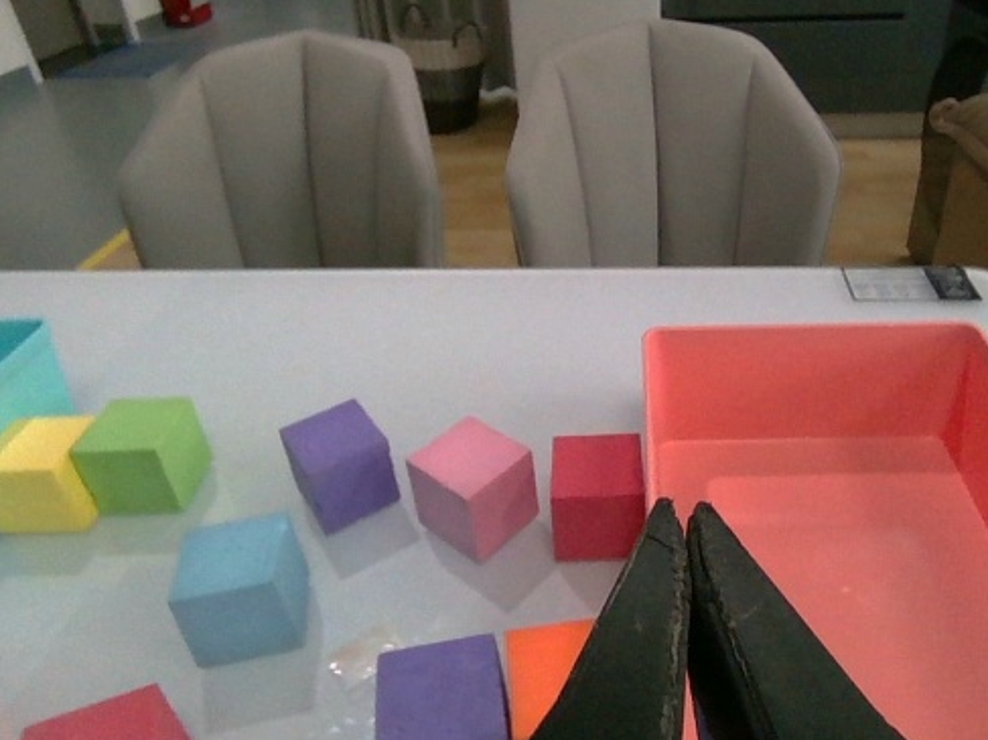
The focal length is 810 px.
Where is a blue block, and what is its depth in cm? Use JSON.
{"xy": [240, 590], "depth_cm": 45.7}
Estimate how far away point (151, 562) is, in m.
0.556
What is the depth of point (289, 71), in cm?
113.4
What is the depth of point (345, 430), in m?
0.572
